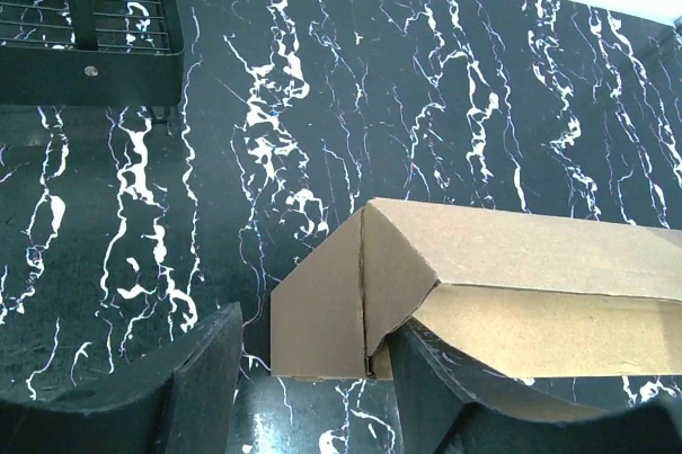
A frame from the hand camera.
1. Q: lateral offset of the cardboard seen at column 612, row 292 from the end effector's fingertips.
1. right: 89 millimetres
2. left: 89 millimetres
1
